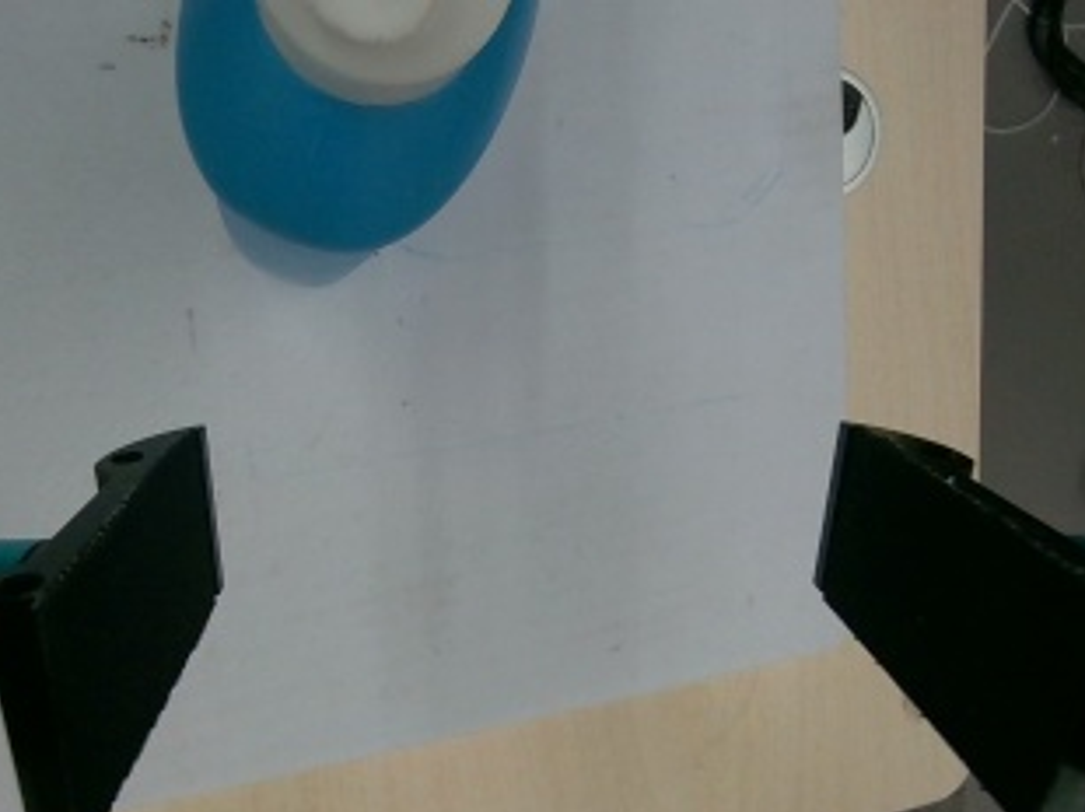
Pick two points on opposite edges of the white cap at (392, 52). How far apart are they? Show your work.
True size ≈ 2.6 cm
Opposite edges: (281, 52), (477, 52)
Size in the image = 477 - 281 = 196 px
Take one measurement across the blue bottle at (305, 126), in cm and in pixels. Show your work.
True size ≈ 4.7 cm
Opposite edges: (187, 126), (495, 126)
Size in the image = 495 - 187 = 308 px
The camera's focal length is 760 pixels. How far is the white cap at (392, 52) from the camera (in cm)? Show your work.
Distance from the camera = focal length × true size / size in the image = 760 × 2.6 / 196 = 10.1 cm
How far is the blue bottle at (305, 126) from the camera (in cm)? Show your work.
Distance from the camera = focal length × true size / size in the image = 760 × 4.7 / 308 = 11.6 cm
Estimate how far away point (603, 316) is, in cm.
30.1
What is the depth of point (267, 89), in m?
0.104
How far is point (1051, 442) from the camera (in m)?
1.140
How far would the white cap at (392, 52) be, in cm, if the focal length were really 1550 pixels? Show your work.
Distance from the camera = focal length × true size / size in the image = 1550 × 2.6 / 196 = 20.6 cm
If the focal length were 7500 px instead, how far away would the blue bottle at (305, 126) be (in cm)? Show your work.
Distance from the camera = focal length × true size / size in the image = 7500 × 4.7 / 308 = 114.4 cm
